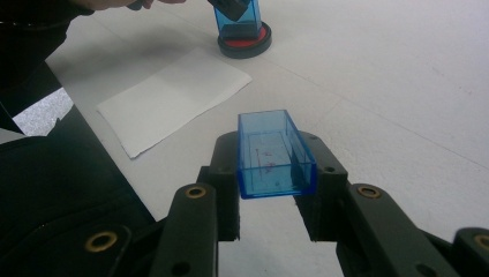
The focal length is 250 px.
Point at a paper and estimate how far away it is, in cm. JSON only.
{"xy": [148, 111], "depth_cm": 27.7}
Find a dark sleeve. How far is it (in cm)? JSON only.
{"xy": [35, 20], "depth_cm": 27.5}
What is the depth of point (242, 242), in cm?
17.9
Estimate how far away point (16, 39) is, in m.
0.279
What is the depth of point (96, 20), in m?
0.436
